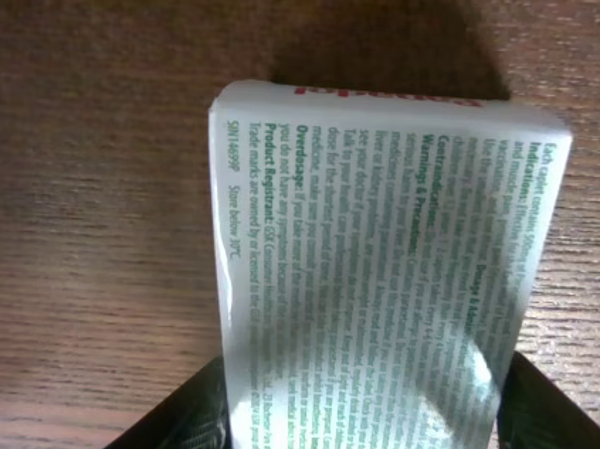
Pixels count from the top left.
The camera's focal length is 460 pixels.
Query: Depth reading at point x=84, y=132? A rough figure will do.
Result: approximately 96 millimetres
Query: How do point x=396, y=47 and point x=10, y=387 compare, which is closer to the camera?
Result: point x=396, y=47
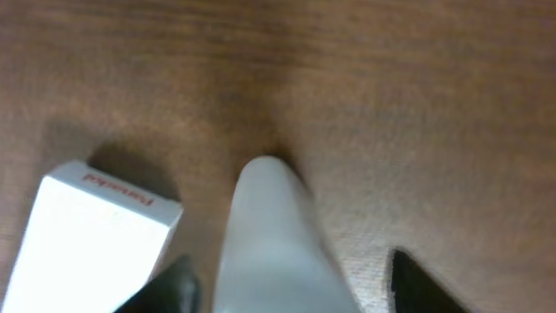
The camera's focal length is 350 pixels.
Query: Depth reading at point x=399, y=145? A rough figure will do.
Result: approximately 157 millimetres
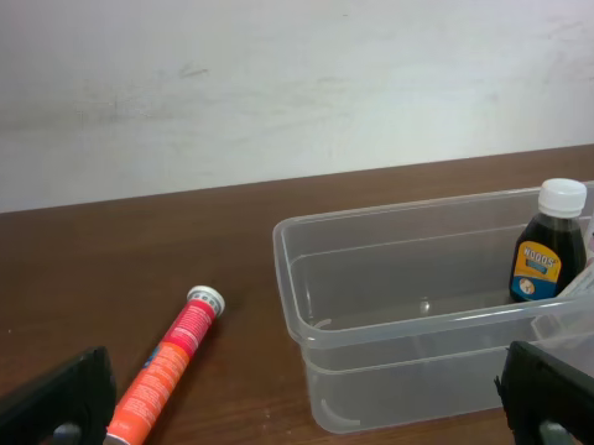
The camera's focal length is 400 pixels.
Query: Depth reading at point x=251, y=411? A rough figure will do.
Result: approximately 283 millimetres
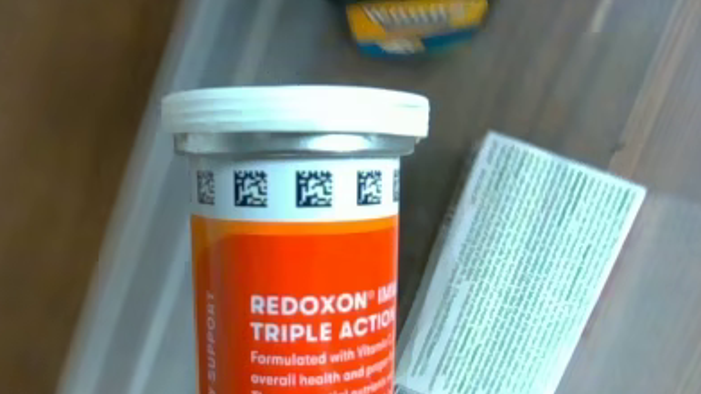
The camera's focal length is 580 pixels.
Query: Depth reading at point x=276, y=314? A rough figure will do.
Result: approximately 69 millimetres
